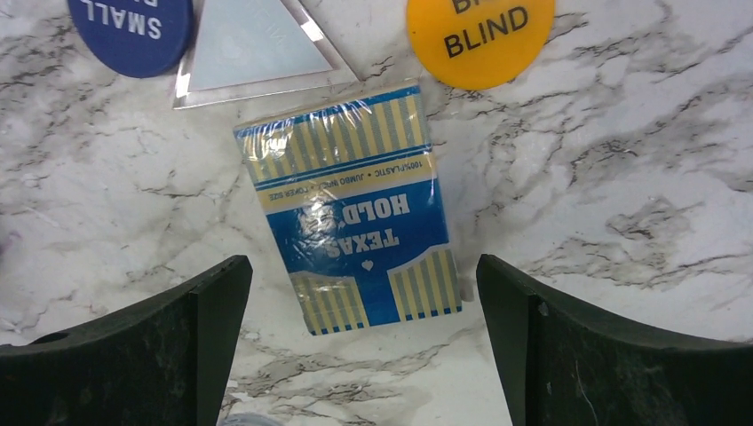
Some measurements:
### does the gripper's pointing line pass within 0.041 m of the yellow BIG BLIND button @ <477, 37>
no

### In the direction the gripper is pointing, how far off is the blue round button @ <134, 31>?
0.053 m

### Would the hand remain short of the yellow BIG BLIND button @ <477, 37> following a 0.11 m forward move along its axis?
no

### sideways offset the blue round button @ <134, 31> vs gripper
left: 0.080 m

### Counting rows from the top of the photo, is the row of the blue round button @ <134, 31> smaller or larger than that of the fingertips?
smaller

